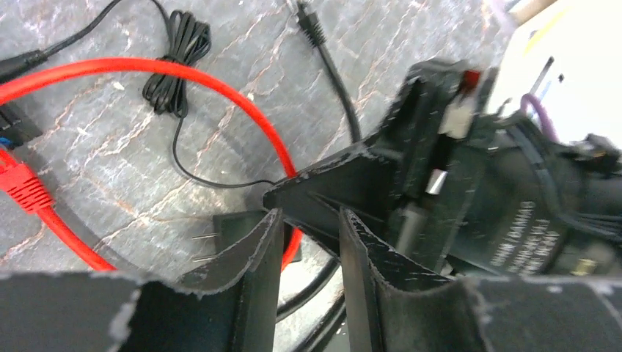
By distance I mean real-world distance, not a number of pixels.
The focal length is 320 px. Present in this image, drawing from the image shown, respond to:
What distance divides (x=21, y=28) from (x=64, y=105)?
0.138 feet

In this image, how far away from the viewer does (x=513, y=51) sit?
379 millimetres

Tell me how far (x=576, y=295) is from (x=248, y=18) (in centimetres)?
23.9

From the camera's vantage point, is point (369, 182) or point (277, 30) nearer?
point (369, 182)

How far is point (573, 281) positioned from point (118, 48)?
225 millimetres

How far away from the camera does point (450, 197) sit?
107 mm

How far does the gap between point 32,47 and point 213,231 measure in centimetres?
13.7

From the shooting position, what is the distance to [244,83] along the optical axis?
0.714 ft

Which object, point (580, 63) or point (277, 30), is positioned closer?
point (277, 30)

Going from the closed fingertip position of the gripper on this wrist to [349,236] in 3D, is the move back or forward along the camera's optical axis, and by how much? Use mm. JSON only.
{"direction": "back", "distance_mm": 40}

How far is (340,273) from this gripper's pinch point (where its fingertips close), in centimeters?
10.9

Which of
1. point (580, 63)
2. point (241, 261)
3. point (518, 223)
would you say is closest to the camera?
point (241, 261)

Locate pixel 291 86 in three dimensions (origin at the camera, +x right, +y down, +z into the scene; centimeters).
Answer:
(-1.8, -6.8, 23.5)

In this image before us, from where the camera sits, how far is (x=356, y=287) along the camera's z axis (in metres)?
0.084

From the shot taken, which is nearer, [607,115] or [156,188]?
[156,188]

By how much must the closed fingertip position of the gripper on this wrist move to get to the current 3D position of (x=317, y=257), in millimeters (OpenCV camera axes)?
(3, 41, 84)

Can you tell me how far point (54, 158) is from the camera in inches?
6.52

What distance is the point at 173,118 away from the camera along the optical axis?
0.638 feet

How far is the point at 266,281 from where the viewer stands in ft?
0.286

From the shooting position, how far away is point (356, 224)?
0.405 feet

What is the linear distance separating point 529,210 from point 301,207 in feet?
0.347

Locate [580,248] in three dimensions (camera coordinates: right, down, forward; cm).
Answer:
(8.7, 2.4, 10.3)

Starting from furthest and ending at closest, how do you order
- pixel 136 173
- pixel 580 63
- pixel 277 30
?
pixel 580 63 > pixel 277 30 > pixel 136 173

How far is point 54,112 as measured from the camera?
167 mm

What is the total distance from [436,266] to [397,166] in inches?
1.64

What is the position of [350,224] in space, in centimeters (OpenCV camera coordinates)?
(1.3, 1.8, 12.1)

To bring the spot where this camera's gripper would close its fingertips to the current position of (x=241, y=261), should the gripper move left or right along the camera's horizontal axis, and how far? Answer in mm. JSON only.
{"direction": "left", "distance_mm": 18}
